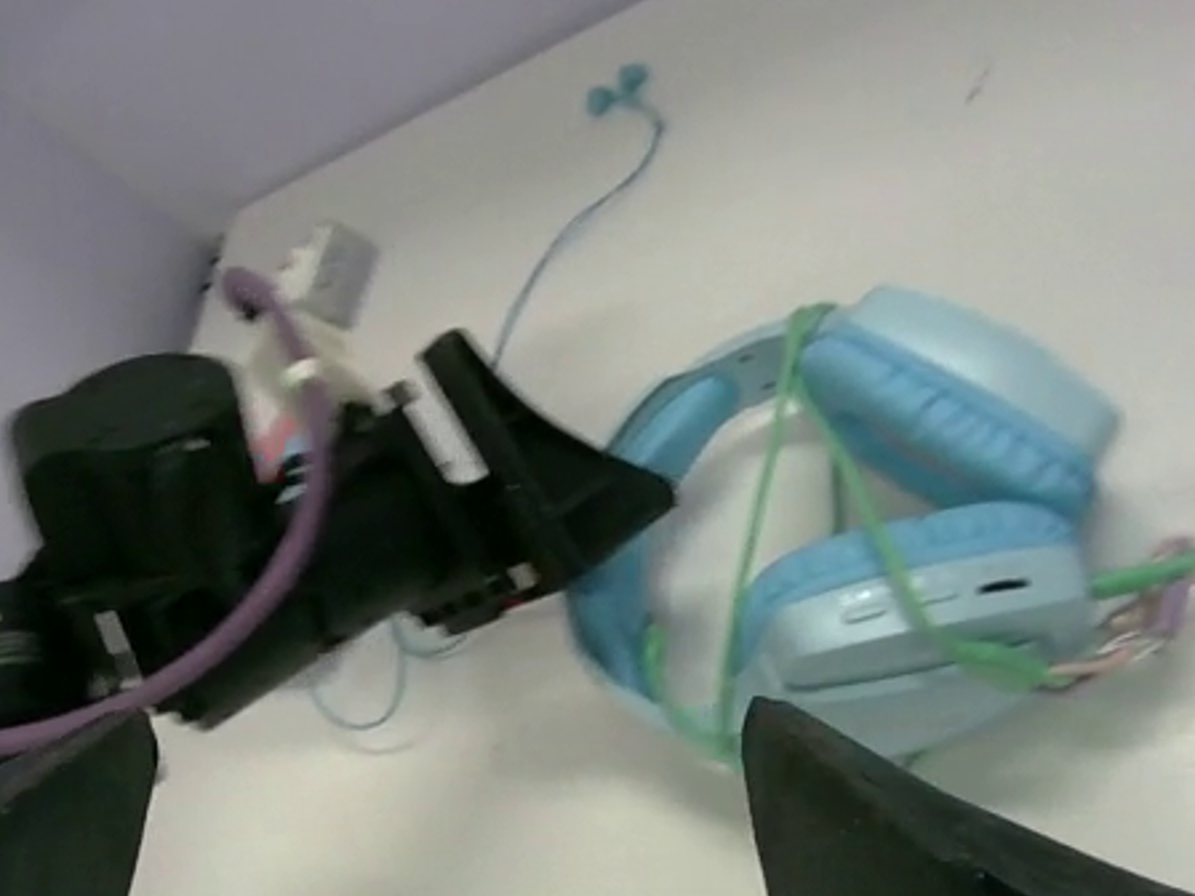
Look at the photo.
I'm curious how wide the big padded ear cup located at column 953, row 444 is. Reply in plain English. Maybe 41 millimetres.
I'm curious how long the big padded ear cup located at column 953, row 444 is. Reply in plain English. Roughly 103 millimetres.
